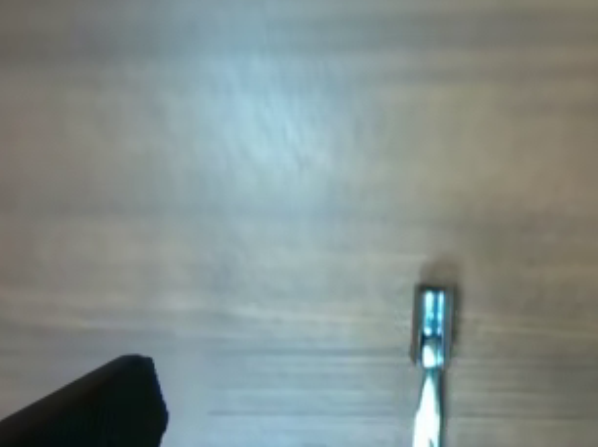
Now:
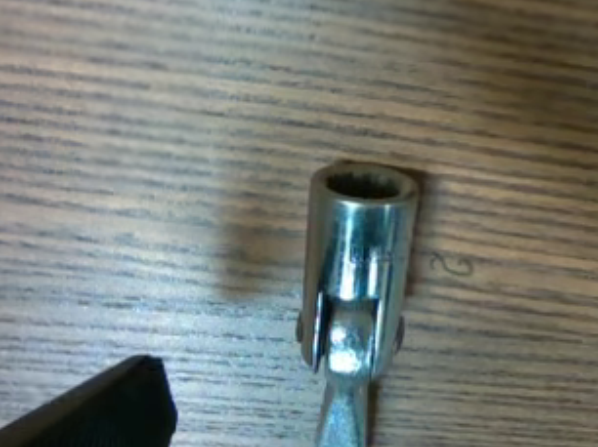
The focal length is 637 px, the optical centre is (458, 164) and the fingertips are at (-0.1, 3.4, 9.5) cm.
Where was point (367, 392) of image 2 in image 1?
[439, 375]
